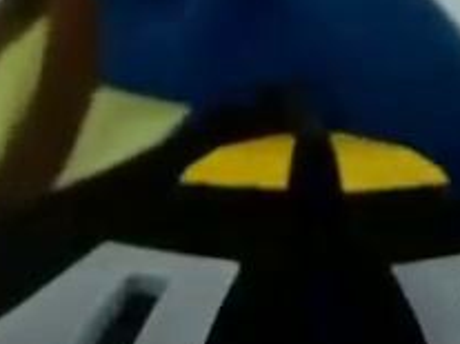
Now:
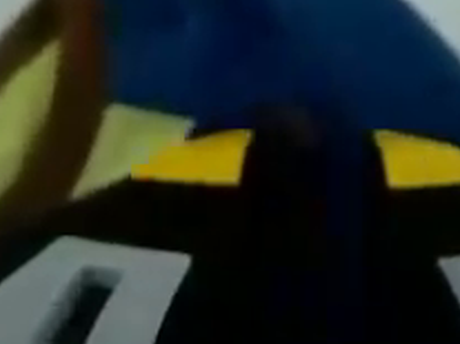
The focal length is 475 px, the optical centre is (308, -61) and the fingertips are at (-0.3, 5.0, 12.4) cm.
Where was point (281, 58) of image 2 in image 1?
[283, 43]
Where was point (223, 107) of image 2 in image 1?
[220, 92]
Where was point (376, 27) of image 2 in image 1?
[384, 8]
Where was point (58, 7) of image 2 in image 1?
out of view
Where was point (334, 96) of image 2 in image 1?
[332, 81]
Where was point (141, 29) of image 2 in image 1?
[133, 7]
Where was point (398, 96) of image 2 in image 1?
[404, 81]
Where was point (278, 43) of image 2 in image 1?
[281, 23]
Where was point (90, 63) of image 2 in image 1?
[79, 41]
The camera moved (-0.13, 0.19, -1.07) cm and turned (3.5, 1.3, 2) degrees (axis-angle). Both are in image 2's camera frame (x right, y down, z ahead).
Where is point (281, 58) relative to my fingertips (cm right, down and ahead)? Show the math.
Match in image 1: (283, 43)
Lens distortion: small
Without the rotation = (283, 43) rotated by (-3.5, -1.3, -2) degrees = (276, 75)
Parallax in y = 75 - 58 = 17 px
Pixels from centre = 75 - (-61) = 136 px
Depth = (focal length · move down - pixels from centre · move ahead) / parallax = (475 · 0.19 - 136 · (-1.07)) / 17 = (90.25 - (-145.52)) / 17 = 235.77 / 17 = 13.9 cm
Right of the camera = (x - centre x) · depth / focal length = (281 - 308) · 13.9 / 475 = -0.8 cm
Down from the camera = (y - centre y) · depth / focal length = (58 - (-61)) · 13.9 / 475 = 3.5 cm
Offset = (right, down, depth) - fingertips = (-0.8, 3.5, 13.9) - (-0.3, 5.0, 12.4) = (-0.5, -1.5, 1.5) cm
Between the fingers? maybe
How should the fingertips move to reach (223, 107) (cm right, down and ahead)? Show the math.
Match in image 1: (220, 92)
Lens distortion: noticeable, but triangulation still works here
Without the rotation = (220, 92) rotated by (-3.5, -1.3, -2) degrees = (213, 129)
Parallax in y = 129 - 107 = 22 px
Pixels from centre = 129 - (-61) = 190 px
Depth = (focal length · move down - pixels from centre · move ahead) / parallax = (475 · 0.19 - 190 · (-1.07)) / 22 = (90.25 - (-203.3)) / 22 = 293.55 / 22 = 13.3 cm
Right of the camera ≈ -2.5 cm
Down from the camera ≈ 5.0 cm
Offset = (right, down, depth) - fingertips = (-2.5, 5.0, 13.3) - (-0.3, 5.0, 12.4) = (-2.2, 0.0, 0.9) cm
Between the fingers? maybe
